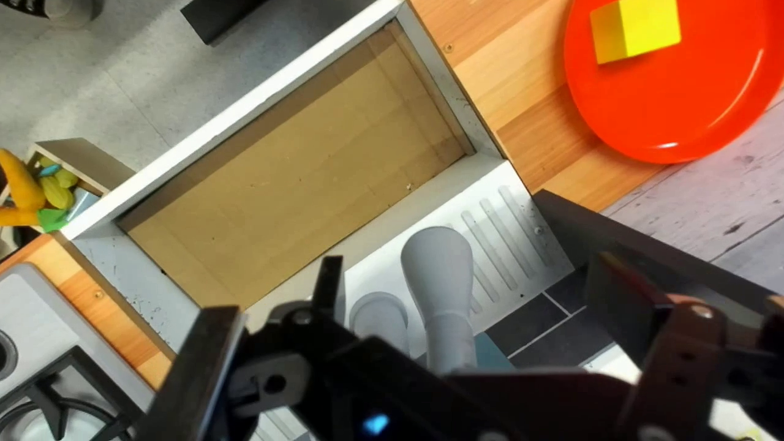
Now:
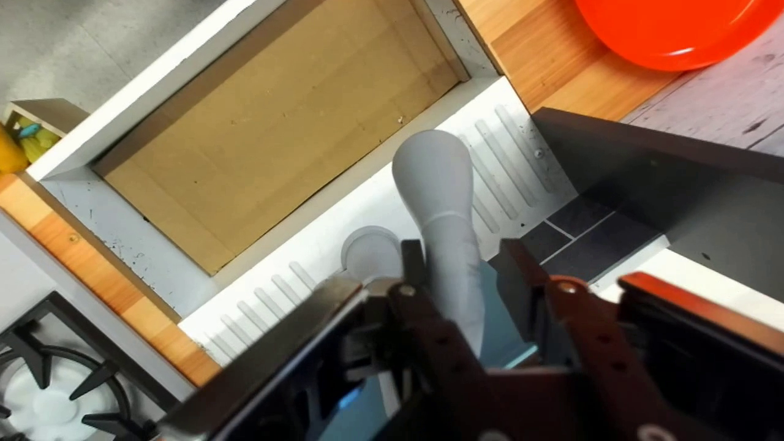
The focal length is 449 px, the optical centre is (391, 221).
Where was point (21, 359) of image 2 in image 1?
[38, 410]
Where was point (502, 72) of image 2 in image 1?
[506, 156]
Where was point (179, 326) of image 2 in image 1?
hidden
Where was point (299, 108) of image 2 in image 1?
[315, 173]
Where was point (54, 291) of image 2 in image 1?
[76, 346]
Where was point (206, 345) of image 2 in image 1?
hidden
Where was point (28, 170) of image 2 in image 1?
[62, 230]
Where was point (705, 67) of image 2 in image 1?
[690, 161]
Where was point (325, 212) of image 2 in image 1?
hidden
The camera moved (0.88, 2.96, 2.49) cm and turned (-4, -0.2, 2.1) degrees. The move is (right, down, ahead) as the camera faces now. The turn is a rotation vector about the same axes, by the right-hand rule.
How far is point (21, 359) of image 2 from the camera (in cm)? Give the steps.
Match in image 1: (38, 410)
Lens distortion: small
Without the rotation = (38, 410) rotated by (4, 0.2, -2.1) degrees = (56, 386)
Parallax in x = 56 − 21 = 35 px
Pixels from centre = 56 − 391 = -335 px
Depth = (focal length × move right − pixels from centre × move ahead) ÷ parallax = (449 × 0.88 − (-335) × 2.49) ÷ 35 = (395.12 − (-834.15)) ÷ 35 = 1229.27 ÷ 35 = 35.1 cm
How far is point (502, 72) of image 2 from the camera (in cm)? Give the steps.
Match in image 1: (506, 156)
Lens distortion: small
Without the rotation = (506, 156) rotated by (4, 0.2, -2.1) degrees = (506, 119)
Parallax in y = 119 − 72 = 47 px
Pixels from centre = 119 − 221 = -102 px
Depth = (focal length × move down − pixels from centre × move ahead) ÷ parallax = (449 × 2.96 − (-102) × 2.49) ÷ 47 = (1329.04 − (-253.98)) ÷ 47 = 1583.02 ÷ 47 = 33.7 cm
